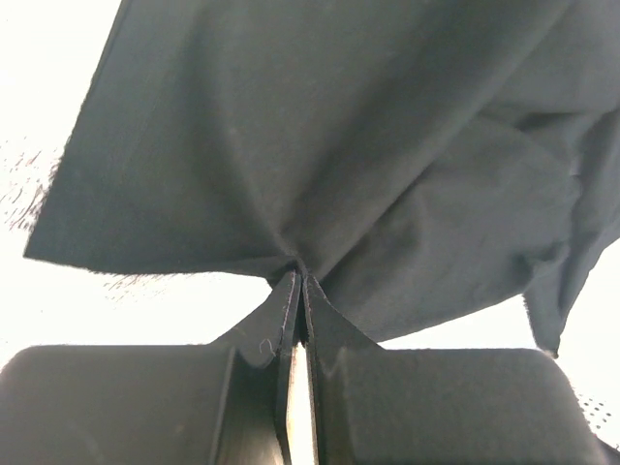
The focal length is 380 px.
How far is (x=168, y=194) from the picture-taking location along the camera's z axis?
15.5cm

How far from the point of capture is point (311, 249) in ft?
0.624

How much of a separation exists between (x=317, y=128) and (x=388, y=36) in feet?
0.178

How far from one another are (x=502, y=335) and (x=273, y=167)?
1.052 ft

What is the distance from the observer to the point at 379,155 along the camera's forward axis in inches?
7.35

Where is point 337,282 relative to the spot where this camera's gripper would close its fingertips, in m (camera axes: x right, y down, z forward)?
(0.022, 0.009, 0.071)

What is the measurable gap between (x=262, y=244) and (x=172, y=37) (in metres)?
0.090

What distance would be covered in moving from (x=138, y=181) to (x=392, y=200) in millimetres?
122

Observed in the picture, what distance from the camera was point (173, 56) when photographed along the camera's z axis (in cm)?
13.7

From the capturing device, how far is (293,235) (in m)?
0.188

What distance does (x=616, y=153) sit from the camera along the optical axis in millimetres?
304

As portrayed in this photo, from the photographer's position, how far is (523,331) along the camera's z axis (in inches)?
15.85

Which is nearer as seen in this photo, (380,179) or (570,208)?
(380,179)

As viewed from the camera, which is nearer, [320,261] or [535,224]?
[320,261]

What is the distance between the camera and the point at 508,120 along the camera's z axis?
247mm

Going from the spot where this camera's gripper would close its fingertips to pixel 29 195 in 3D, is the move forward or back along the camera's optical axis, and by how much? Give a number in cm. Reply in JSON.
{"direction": "back", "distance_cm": 2.2}

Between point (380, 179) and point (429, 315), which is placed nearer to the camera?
point (380, 179)

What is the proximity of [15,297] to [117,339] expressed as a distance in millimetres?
42

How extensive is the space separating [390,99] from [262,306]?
0.424ft

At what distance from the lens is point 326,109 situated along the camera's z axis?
0.178 m

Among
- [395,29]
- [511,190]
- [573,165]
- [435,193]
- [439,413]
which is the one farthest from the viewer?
[573,165]

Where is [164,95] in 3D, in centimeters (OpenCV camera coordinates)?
(-5.2, -5.3, 14.1)

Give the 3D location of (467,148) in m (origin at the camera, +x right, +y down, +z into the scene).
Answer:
(0.104, -0.055, 0.238)

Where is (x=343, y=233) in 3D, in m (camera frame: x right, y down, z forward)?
(0.021, -0.001, 0.193)

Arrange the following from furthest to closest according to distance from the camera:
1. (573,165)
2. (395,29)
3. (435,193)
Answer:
(573,165)
(435,193)
(395,29)

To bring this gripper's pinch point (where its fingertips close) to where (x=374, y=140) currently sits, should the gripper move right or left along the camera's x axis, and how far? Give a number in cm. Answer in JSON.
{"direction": "right", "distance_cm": 3.7}

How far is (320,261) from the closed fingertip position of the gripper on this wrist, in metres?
0.046
